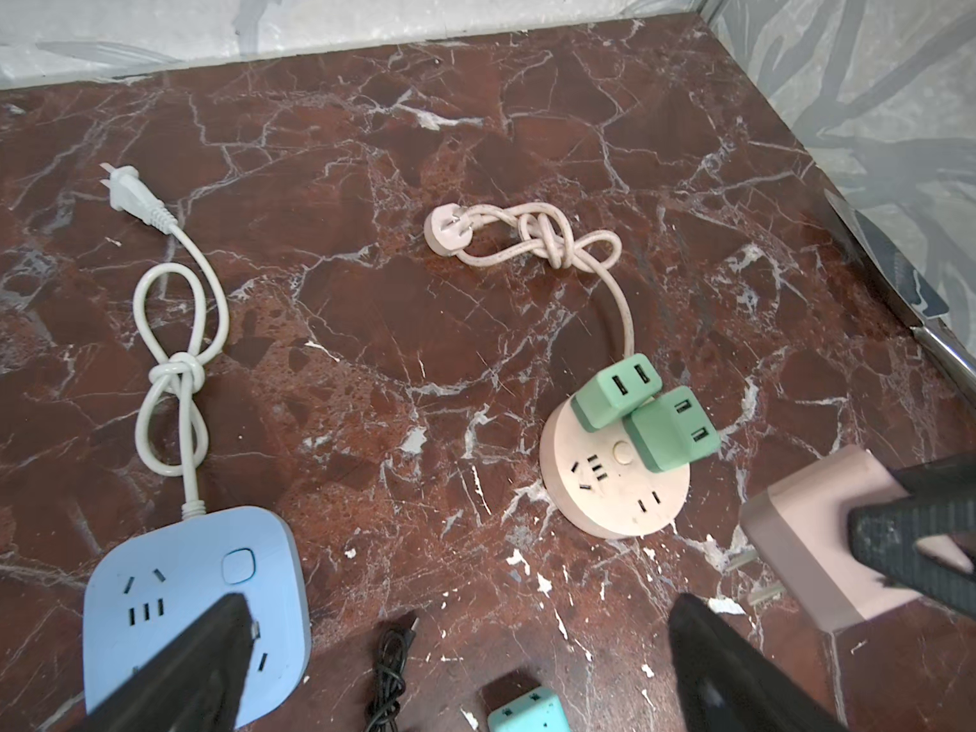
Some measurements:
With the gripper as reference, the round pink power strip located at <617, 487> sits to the right.
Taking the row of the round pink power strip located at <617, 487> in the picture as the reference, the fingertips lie below it.
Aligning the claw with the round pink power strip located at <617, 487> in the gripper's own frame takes 10.5 centimeters right and 10.3 centimeters down.
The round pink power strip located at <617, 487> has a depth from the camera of 28.6 centimeters.
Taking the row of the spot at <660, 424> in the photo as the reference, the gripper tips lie below it.
